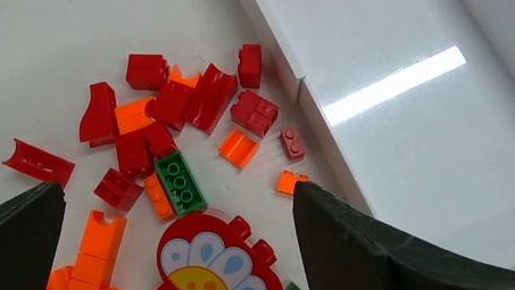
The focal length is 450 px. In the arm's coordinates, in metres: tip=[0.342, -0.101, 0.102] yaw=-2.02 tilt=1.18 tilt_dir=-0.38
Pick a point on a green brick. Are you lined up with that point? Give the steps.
Green brick: pixel (180, 184)
Spot straight below the gripper: (199, 210)
Error right in the image ≈ -0.016 m
Error up in the image ≈ 0.019 m
Image right, in the arm's axes = (cos(yaw), sin(yaw)) = (cos(-2.02), sin(-2.02)) = (-0.434, -0.901)
Image up, in the arm's axes = (-sin(yaw), cos(yaw)) = (0.901, -0.434)
Move = error right × image right + error up × image up = -0.016 × (-0.434, -0.901) + 0.019 × (0.901, -0.434) = (0.024, 0.006) m
New position = tip + move = (0.342, -0.101) + (0.024, 0.006) = (0.366, -0.095) m
Length of the move = √(0.024² + 0.006²) = 0.025 m
Lined up (within 0.02 m)? 0.025 ≥ 0.02, so no
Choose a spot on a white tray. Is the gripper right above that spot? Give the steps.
White tray: pixel (432, 137)
Spot straight below the gripper: (199, 210)
Error right in the image ≈ 0.114 m
Error up in the image ≈ 0.038 m
Image right, in the arm's axes = (cos(yaw), sin(yaw)) = (cos(-2.02), sin(-2.02)) = (-0.434, -0.901)
Image up, in the arm's axes = (-sin(yaw), cos(yaw)) = (0.901, -0.434)
Move = error right × image right + error up × image up = 0.114 × (-0.434, -0.901) + 0.038 × (0.901, -0.434) = (-0.015, -0.119) m
New position = tip + move = (0.342, -0.101) + (-0.015, -0.119) = (0.327, -0.220) m
Length of the move = √((-0.015)² + (-0.119)²) = 0.120 m
Lined up (within 0.02 m)? 0.120 ≥ 0.02, so no
